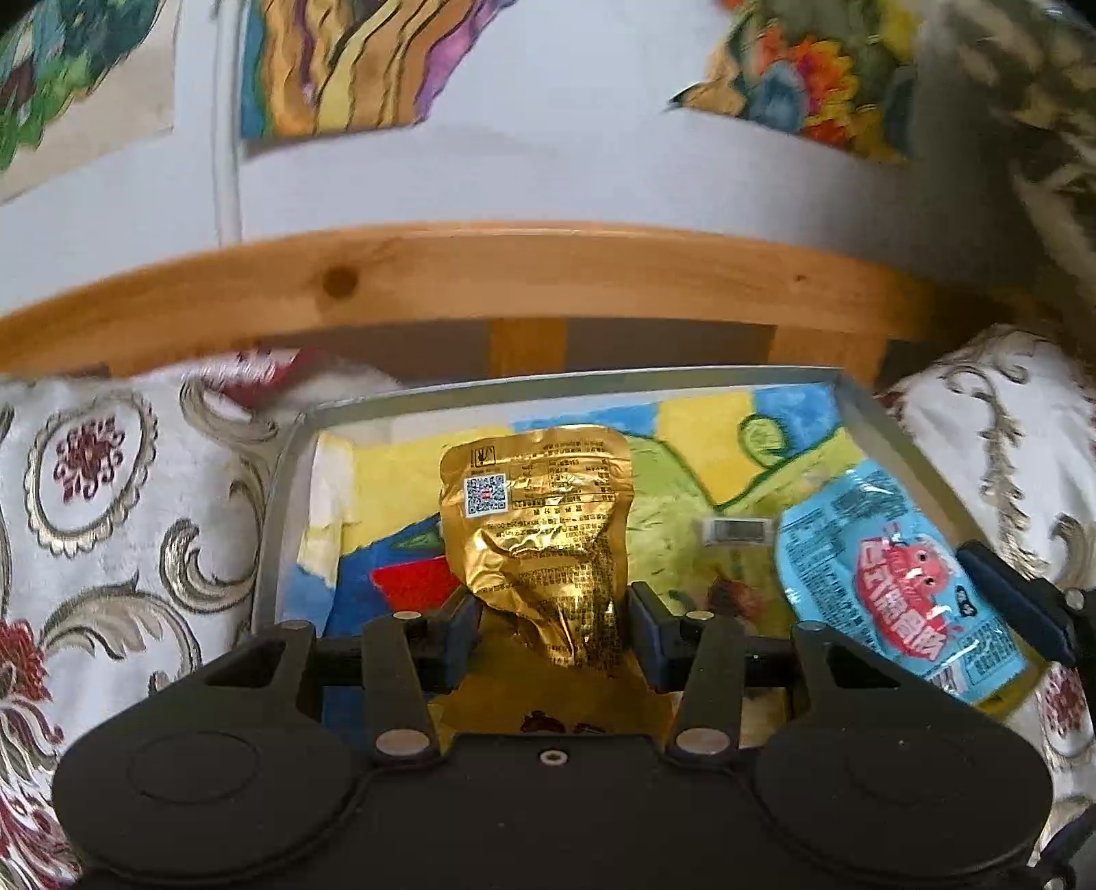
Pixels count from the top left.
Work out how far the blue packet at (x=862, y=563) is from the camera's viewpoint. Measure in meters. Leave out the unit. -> 0.134
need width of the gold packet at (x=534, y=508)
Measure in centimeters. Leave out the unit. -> 5.4
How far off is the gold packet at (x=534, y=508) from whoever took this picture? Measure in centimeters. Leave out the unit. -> 15.4
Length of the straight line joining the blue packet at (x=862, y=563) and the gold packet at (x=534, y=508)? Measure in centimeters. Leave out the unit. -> 10.3
